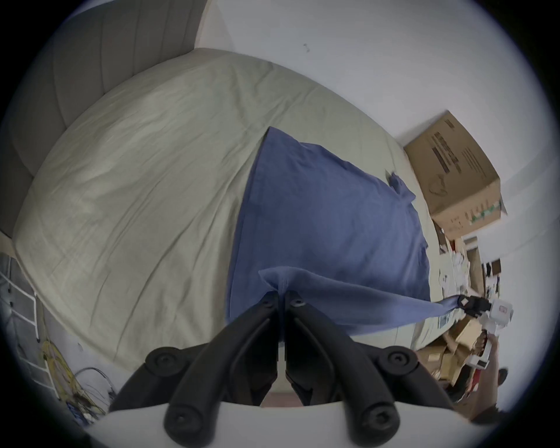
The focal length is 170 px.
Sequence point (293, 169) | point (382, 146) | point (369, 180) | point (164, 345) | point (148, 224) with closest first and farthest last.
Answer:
point (164, 345), point (148, 224), point (293, 169), point (369, 180), point (382, 146)

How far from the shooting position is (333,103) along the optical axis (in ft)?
1.978

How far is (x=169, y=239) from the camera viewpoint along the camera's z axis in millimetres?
188

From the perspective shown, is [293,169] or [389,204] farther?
[389,204]

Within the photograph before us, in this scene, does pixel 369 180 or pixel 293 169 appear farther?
pixel 369 180

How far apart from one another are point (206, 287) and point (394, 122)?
129.7 centimetres

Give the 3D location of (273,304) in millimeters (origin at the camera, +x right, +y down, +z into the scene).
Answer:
(-4, 46, 88)

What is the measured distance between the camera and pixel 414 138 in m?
0.839

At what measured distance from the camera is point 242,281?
20.5 centimetres

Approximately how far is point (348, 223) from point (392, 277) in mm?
183

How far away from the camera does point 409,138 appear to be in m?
0.859

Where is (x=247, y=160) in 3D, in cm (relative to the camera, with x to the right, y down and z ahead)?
(-6.0, -11.6, 28.2)

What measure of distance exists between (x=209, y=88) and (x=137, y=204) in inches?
15.01

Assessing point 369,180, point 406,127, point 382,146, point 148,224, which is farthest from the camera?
point 406,127

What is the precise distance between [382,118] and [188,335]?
1.309m

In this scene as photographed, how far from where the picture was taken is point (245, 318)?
7.5 cm

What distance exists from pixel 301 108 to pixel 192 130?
1.189ft

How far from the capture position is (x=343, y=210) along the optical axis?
1.082ft

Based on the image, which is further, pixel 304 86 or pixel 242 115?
pixel 304 86

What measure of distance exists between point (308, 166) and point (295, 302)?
0.304m

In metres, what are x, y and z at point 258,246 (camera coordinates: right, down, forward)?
(-0.031, 0.031, 0.232)

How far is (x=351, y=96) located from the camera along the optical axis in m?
0.735

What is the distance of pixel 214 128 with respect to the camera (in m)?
0.283
